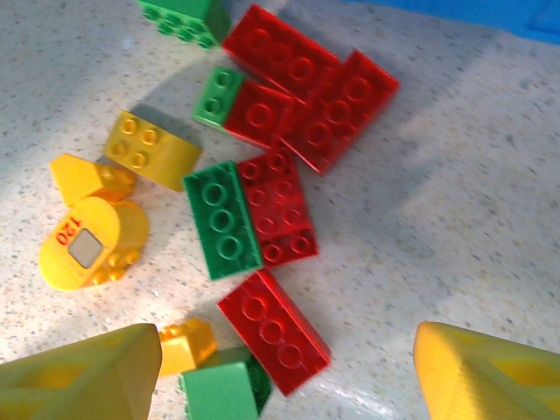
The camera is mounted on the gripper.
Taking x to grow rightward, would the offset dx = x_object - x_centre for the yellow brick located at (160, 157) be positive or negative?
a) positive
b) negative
b)
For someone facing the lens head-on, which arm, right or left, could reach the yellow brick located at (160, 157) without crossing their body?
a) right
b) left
a)
